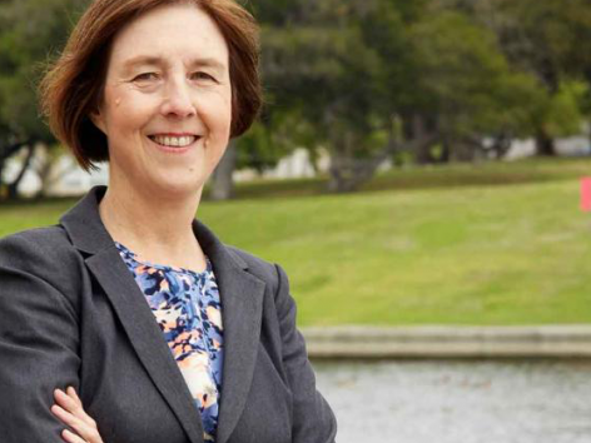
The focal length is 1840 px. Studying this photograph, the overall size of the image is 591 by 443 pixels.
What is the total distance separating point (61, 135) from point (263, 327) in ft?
1.51

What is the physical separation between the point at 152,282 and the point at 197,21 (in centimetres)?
42

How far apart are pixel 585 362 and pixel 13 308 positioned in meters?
15.3

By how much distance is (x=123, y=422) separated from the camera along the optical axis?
2.77 m

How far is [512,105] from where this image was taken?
145 ft

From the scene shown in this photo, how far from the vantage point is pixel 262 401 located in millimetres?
2919

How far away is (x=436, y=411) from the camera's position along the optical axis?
14991 mm

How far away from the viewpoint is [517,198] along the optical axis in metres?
33.8

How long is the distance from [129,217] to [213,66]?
0.27 meters

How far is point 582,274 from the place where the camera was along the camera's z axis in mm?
25373

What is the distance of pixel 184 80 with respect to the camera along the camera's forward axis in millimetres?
2905

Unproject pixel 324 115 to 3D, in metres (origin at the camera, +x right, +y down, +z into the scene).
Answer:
(0.68, -2.44, 42.53)

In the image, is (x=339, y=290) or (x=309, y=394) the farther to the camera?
(x=339, y=290)

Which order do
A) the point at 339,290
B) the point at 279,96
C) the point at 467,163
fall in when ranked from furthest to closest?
1. the point at 467,163
2. the point at 279,96
3. the point at 339,290

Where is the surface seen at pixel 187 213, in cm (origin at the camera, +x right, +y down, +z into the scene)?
(-17, -1, 297)

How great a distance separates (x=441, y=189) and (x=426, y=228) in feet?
27.4

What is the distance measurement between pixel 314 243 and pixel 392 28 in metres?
13.0

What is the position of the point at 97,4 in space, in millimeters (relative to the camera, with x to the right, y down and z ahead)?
(-310, -340, 2900)

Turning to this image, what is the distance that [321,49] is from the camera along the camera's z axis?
1577 inches

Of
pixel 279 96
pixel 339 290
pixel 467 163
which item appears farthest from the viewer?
pixel 467 163

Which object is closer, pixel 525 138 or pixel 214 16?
pixel 214 16

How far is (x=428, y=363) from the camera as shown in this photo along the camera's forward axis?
18.0m

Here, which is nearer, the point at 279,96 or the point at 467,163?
the point at 279,96
